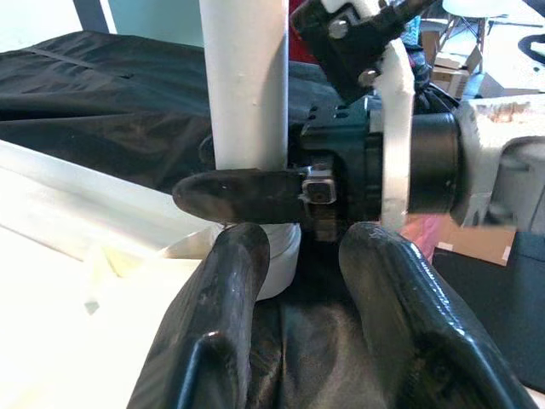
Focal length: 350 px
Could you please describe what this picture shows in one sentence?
Black gripper fingers are close to an upright white tube, with another robotic gripper or arm beside it, black sheeting behind, and cardboard boxes in the background.
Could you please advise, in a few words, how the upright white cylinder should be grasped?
Gently, around its sides.
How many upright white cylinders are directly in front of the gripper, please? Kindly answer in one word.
One
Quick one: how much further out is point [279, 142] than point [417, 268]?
Around 77 millimeters deeper.
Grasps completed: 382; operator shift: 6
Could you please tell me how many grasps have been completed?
So far, 382 grasps have been completed.
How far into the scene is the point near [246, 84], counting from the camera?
Estimated at 128 millimeters.
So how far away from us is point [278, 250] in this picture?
About 163 millimeters.
